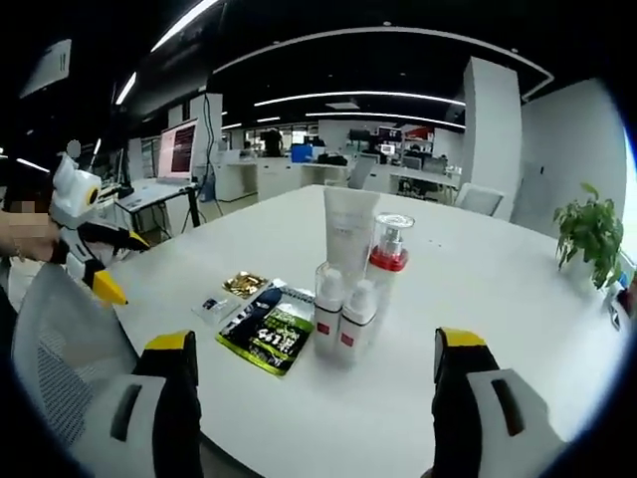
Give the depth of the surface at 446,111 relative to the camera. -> 4092 millimeters
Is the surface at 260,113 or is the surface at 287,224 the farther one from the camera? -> the surface at 260,113
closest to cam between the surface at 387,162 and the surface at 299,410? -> the surface at 299,410
